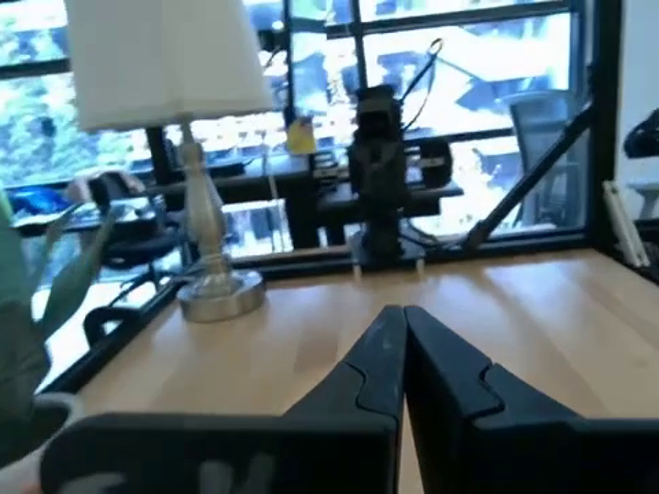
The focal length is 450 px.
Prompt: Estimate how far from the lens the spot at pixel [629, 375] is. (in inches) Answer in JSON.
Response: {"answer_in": 15.1}

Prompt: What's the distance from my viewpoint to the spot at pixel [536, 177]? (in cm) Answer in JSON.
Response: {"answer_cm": 71.9}

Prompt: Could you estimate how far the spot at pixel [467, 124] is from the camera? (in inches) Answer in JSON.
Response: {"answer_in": 107.6}

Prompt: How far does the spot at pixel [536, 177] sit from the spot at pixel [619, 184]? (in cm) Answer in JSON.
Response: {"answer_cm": 13.4}

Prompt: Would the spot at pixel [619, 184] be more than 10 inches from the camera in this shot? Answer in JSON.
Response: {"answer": true}

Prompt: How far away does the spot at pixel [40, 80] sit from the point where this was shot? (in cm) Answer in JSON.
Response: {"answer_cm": 280.7}

